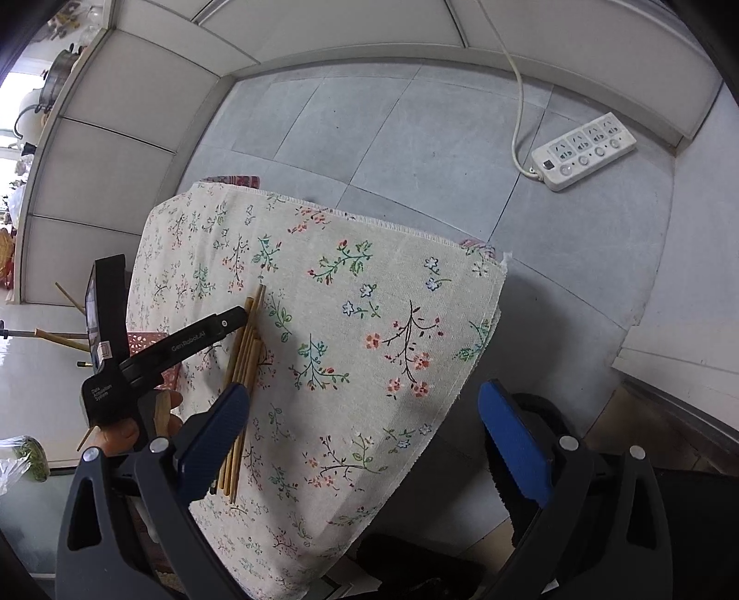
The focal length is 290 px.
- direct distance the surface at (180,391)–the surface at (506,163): 62.9 cm
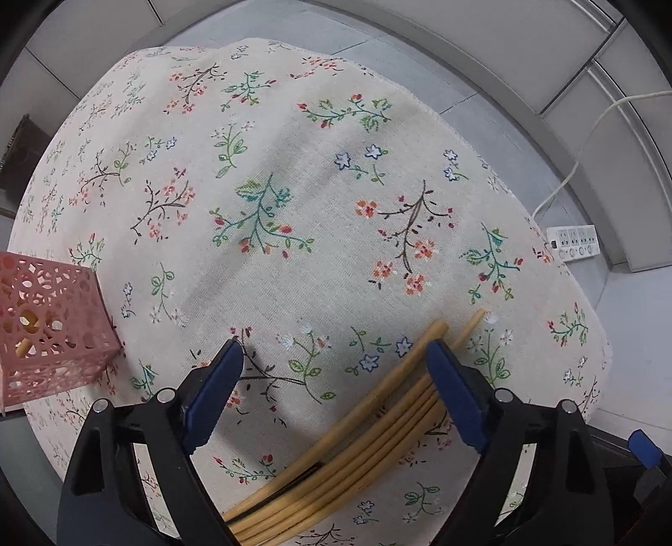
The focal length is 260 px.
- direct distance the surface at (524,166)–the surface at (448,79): 27.3 cm
